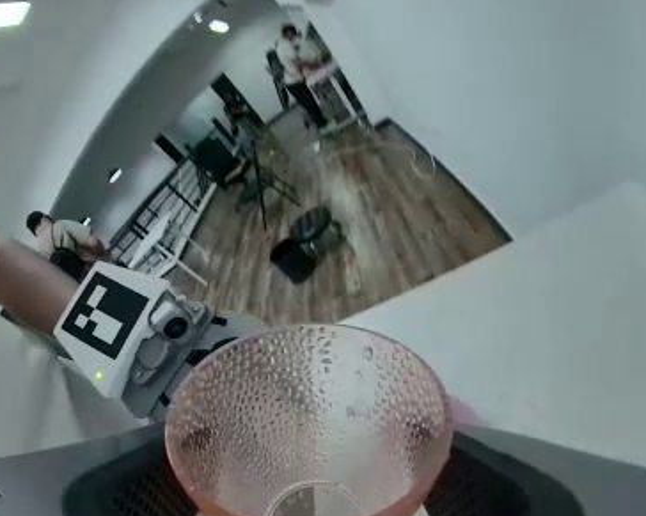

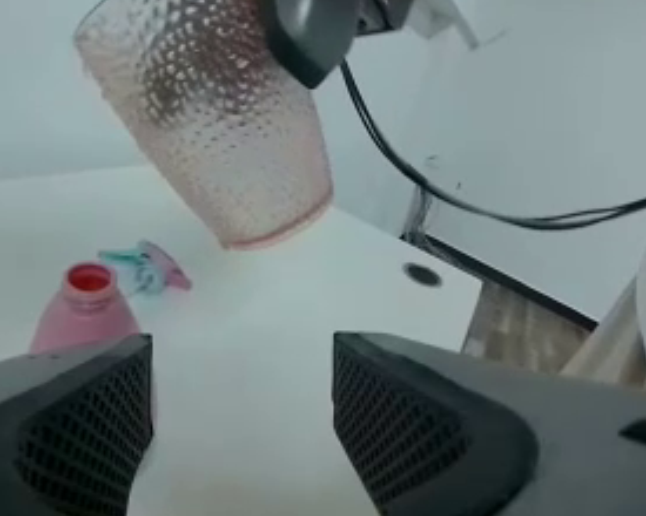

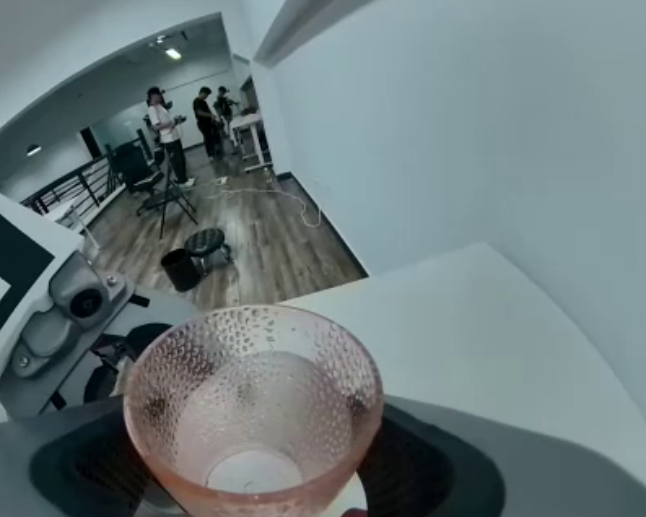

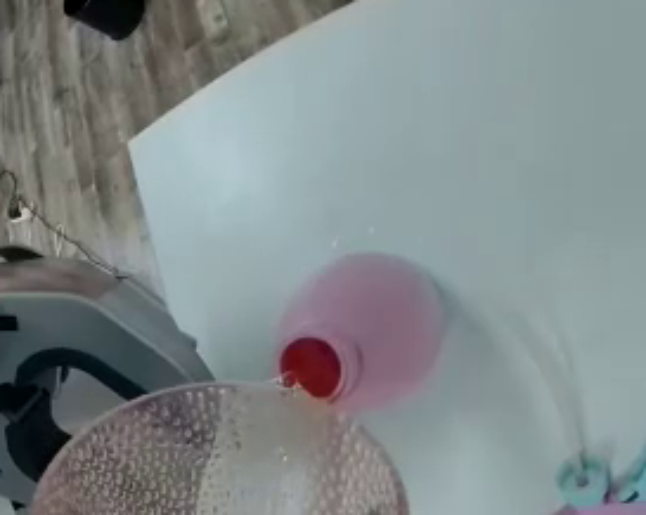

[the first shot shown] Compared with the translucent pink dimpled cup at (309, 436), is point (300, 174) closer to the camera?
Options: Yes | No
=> No
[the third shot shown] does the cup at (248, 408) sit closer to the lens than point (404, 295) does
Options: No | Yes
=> Yes
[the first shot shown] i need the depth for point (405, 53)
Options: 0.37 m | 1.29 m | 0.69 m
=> 1.29 m
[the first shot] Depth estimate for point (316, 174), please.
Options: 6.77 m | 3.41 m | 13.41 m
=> 3.41 m
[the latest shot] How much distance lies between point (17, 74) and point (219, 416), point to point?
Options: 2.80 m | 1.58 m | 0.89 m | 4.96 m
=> 2.80 m
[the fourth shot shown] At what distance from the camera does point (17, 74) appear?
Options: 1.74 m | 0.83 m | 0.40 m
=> 1.74 m
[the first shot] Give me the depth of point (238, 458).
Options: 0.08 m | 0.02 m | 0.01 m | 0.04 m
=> 0.08 m
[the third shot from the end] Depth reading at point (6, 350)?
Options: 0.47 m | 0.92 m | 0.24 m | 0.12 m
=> 0.24 m
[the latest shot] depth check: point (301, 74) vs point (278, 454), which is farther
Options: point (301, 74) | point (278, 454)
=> point (301, 74)
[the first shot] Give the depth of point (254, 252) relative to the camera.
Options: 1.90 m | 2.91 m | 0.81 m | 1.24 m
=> 2.91 m
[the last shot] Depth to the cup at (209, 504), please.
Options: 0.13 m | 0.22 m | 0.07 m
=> 0.07 m
